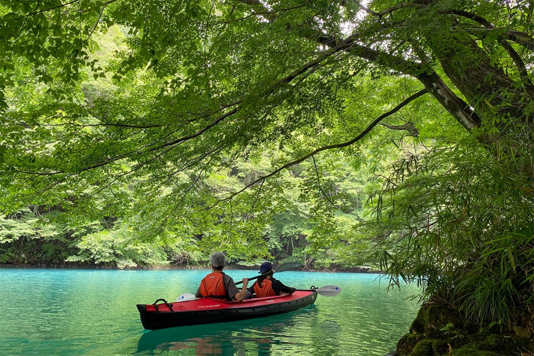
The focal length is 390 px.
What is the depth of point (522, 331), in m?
3.52
